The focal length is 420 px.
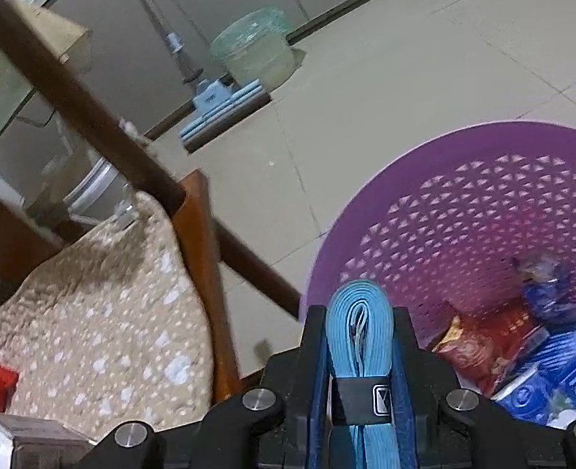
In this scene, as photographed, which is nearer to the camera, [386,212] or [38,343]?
[386,212]

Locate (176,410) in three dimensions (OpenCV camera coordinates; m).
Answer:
(-0.067, 0.102, 0.224)

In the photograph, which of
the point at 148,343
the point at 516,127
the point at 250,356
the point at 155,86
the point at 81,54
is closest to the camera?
the point at 516,127

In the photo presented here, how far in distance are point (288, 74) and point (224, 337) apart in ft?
3.973

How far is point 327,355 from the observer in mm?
105

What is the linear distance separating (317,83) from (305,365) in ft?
3.972

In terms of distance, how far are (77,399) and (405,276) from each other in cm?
28.0

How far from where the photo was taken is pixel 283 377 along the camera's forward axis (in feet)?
0.308

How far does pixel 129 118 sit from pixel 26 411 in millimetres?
1393

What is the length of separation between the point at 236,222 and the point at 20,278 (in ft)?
2.168

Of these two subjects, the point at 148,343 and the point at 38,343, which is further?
the point at 38,343

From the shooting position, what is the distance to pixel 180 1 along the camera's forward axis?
1.265 meters

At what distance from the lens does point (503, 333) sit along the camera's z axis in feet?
1.113

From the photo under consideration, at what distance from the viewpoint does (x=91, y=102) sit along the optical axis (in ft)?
0.957

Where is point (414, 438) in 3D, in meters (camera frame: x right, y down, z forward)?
(0.023, 0.040, 0.071)

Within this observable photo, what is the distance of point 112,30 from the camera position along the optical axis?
126.7 cm

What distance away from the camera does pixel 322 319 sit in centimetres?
11.3

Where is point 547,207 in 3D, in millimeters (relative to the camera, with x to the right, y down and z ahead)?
(187, -18, 262)

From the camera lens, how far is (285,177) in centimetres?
102.4

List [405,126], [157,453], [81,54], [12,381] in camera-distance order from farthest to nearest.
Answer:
1. [81,54]
2. [405,126]
3. [12,381]
4. [157,453]

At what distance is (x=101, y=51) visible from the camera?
130.9cm

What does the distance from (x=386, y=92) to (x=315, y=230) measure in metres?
0.424

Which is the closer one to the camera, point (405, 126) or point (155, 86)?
point (405, 126)
